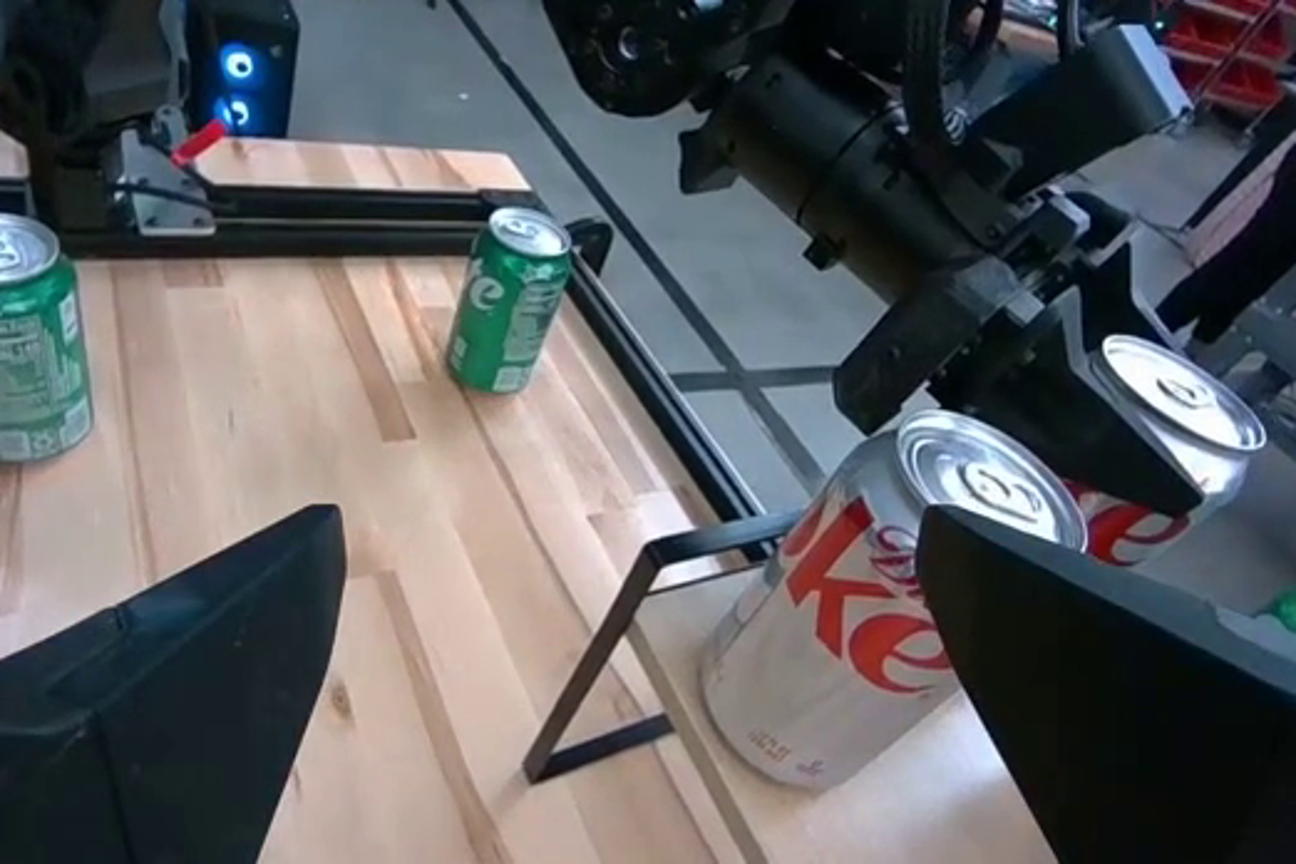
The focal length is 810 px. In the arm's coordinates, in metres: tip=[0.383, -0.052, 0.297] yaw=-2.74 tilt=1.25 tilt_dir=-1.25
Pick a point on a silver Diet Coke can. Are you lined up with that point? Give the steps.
Silver Diet Coke can: at (825, 669)
Where the gripper would land if lowered straight down: below the picture
Gap right in the picture ≈ 0.087 m
Gap up in the picture ≈ 0.056 m
Picture right, in the arm's axes = (cos(yaw), sin(yaw)) = (cos(-2.74), sin(-2.74)) = (-0.920, -0.391)
Picture up, in the arm's axes = (-sin(yaw), cos(yaw)) = (0.391, -0.920)
Move = gap right · picture right + gap up · picture up = 0.087 · (-0.920, -0.391) + 0.056 · (0.391, -0.920) = (-0.058, -0.086) m
Goal = tip + move = (0.383, -0.052) + (-0.058, -0.086) = (0.325, -0.138) m
Length of the move = √((-0.058)² + (-0.086)²) = 0.104 m
Lined up (within 0.02 m)? 0.104 ≥ 0.02, so no
